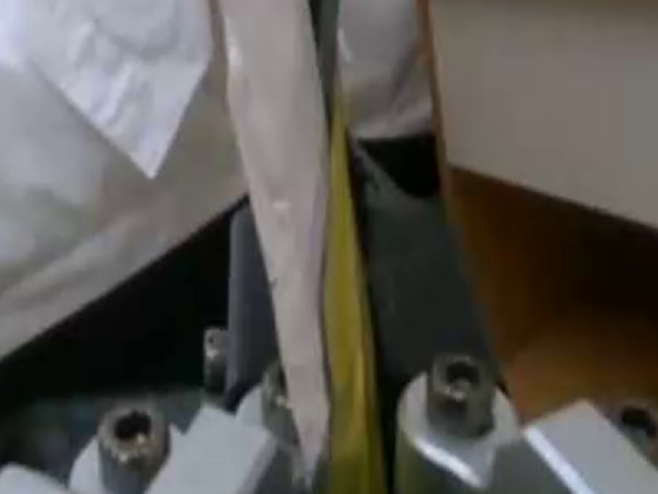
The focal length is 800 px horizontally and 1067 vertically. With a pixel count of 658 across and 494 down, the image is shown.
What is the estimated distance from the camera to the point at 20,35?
562mm

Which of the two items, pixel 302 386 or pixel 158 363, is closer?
pixel 302 386

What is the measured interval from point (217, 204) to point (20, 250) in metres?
0.168

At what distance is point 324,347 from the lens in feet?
0.338

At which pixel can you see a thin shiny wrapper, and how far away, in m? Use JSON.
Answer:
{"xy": [296, 217], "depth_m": 0.107}

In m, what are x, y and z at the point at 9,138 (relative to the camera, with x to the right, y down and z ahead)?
(-0.233, -0.059, 0.557)

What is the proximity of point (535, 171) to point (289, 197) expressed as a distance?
2.085 feet

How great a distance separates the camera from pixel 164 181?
0.626 metres

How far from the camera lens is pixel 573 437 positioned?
3.31 inches

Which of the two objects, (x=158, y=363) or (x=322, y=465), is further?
(x=158, y=363)

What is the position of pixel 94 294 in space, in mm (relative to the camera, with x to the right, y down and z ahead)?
(-187, 28, 617)

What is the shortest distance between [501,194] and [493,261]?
54 millimetres

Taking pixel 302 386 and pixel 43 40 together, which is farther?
pixel 43 40

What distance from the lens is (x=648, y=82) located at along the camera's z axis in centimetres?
59.4

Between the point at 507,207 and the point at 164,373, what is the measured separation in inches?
15.02

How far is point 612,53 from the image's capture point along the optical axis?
1.992 feet

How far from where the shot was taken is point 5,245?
0.561m

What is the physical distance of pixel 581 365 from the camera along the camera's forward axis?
0.886 metres
